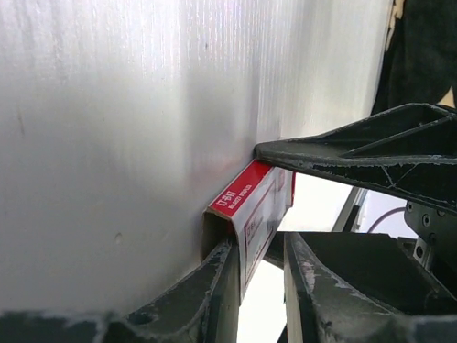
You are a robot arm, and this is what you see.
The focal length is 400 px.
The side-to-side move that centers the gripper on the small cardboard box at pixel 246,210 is 0.5 centimeters to the left.
